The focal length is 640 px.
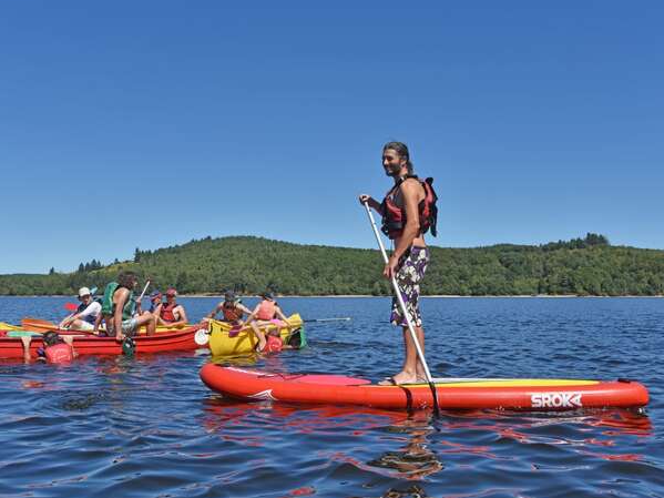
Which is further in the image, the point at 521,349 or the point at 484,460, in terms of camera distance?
the point at 521,349

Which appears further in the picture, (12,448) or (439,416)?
(439,416)

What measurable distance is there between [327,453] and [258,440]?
0.83 m

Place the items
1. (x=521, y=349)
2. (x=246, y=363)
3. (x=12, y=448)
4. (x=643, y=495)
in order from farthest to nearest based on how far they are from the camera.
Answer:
1. (x=521, y=349)
2. (x=246, y=363)
3. (x=12, y=448)
4. (x=643, y=495)

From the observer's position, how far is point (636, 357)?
50.9ft

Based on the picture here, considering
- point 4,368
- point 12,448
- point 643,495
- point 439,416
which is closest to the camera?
point 643,495

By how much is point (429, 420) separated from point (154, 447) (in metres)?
2.95

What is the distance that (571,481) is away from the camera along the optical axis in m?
5.10

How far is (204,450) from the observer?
597cm

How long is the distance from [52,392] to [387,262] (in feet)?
18.0

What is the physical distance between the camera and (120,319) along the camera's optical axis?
14421 mm

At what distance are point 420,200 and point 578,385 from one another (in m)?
2.99

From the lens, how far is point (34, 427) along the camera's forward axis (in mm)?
7053

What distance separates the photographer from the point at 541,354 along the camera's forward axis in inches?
659

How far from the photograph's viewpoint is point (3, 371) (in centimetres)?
1198

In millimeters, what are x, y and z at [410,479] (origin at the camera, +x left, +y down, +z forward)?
(-620, 1817, 5025)

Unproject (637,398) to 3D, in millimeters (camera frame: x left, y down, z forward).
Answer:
(-3663, 1793, 7620)

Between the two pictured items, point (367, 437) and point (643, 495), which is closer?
point (643, 495)

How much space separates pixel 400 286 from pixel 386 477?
9.40 ft

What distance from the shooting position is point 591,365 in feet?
45.6

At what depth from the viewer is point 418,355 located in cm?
765

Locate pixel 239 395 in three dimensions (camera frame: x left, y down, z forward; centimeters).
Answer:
(120, 191, 834)

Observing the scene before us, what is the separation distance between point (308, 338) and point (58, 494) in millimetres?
18766
